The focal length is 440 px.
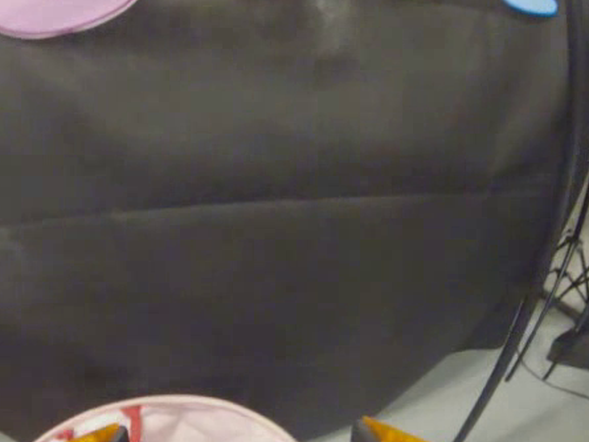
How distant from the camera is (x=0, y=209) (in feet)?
1.675

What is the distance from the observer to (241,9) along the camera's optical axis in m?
0.505

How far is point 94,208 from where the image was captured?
0.547 metres

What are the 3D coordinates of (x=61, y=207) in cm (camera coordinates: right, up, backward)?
(-32.7, 2.9, -53.4)

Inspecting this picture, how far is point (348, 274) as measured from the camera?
0.704 m

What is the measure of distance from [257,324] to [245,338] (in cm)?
3.7

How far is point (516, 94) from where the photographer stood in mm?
645

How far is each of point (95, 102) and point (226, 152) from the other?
0.198 meters

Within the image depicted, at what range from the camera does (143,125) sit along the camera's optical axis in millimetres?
532

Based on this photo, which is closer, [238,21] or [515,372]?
[238,21]

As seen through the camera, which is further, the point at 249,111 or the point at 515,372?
the point at 515,372

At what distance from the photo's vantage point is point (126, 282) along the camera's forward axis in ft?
1.954

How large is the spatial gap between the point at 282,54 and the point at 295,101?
77mm

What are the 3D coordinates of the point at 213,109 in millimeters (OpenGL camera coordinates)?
(-105, 174, -549)

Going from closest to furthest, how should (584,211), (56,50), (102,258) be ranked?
(56,50) → (102,258) → (584,211)

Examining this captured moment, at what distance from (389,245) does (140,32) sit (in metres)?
0.533

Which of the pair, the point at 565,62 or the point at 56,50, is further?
the point at 565,62

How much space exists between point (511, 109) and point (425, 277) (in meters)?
0.385

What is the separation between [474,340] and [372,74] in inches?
33.27

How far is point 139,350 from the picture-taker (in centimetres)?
64.8

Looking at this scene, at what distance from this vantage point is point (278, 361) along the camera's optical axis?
749mm

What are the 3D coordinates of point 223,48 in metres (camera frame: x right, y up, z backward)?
(-0.088, 0.266, -0.522)

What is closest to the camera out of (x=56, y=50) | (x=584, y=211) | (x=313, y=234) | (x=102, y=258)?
(x=56, y=50)
